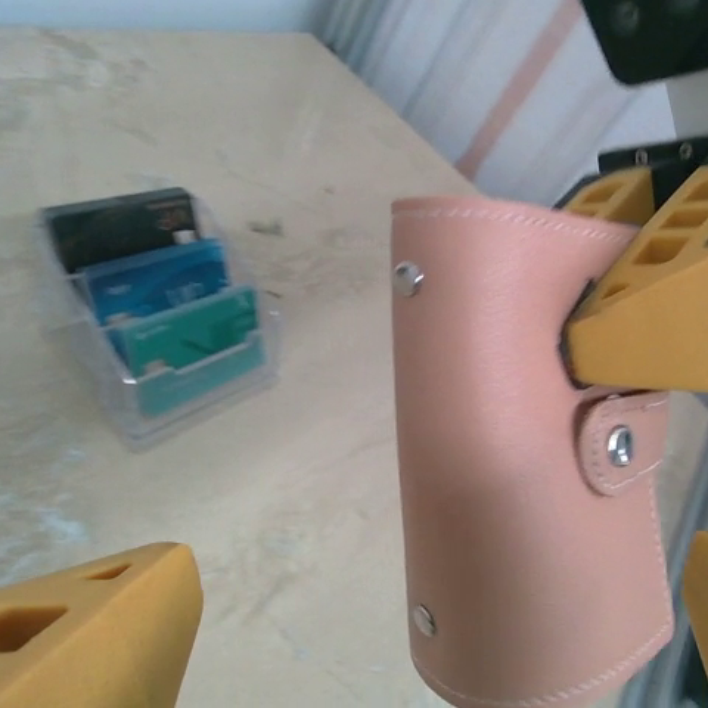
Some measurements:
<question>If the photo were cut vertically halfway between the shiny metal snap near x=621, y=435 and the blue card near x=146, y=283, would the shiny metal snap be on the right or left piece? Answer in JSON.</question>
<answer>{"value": "right"}</answer>
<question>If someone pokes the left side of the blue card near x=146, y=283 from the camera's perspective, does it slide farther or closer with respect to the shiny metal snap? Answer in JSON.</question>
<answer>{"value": "closer"}</answer>
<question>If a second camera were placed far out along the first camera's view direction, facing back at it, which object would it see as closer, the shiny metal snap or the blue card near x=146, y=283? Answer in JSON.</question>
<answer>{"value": "the blue card"}</answer>
